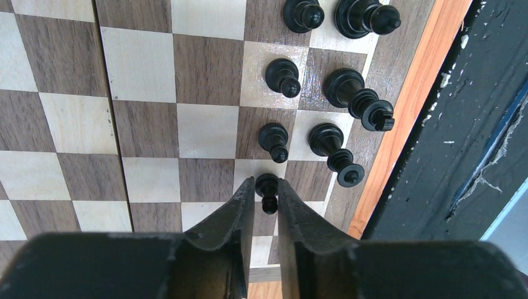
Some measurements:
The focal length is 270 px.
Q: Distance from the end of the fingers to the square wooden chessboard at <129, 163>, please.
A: Looks like 73 mm.
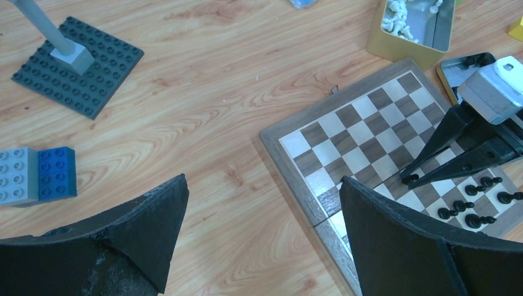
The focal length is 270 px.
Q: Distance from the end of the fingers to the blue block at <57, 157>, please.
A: Looks like 321 mm.
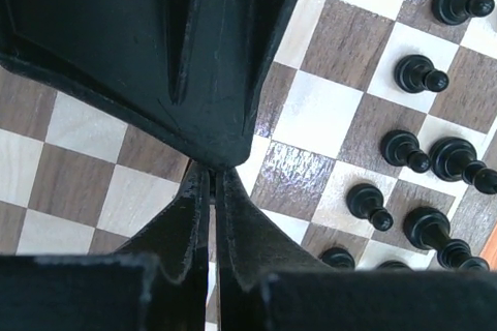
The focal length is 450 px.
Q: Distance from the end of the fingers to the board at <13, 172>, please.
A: Looks like 90 mm.
